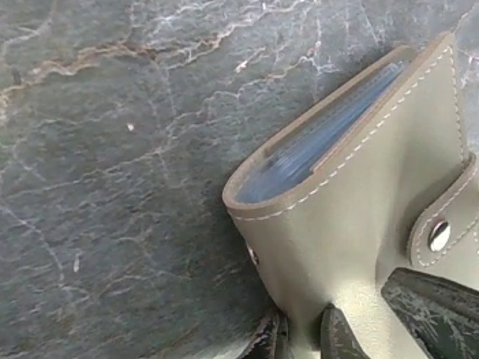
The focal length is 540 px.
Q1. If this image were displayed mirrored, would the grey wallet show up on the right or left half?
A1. left

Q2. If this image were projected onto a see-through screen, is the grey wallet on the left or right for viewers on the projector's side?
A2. right

